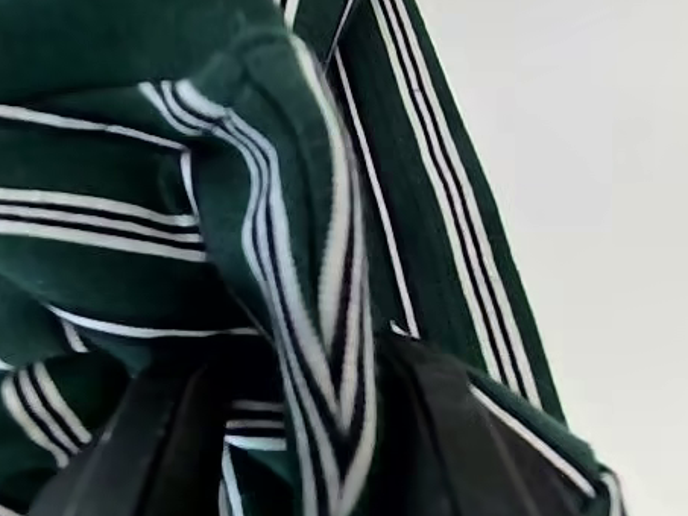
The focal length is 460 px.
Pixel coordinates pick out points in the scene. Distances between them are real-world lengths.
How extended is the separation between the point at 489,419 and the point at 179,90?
7.1 cm

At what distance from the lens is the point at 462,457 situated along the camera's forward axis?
0.194 feet

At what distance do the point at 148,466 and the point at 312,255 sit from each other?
3.5cm

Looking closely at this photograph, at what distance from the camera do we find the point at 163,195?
79 mm

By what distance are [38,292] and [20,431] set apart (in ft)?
0.090

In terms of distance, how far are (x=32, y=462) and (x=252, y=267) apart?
0.059 metres

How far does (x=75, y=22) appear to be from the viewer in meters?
0.070

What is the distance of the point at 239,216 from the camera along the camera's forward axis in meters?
0.071

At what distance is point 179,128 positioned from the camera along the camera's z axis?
78 mm

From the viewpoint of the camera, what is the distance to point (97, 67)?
0.074 metres

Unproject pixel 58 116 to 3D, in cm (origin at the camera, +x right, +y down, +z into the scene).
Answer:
(-4.6, -2.3, 7.3)

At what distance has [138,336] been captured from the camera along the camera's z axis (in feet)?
0.262

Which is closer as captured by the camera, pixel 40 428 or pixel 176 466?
pixel 176 466

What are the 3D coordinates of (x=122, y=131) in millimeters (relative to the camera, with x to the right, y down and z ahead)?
(-38, -22, 78)

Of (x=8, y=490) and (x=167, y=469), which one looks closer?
(x=167, y=469)

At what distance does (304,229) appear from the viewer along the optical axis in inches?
2.49

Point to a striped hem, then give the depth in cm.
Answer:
(292, 242), 6.3 cm
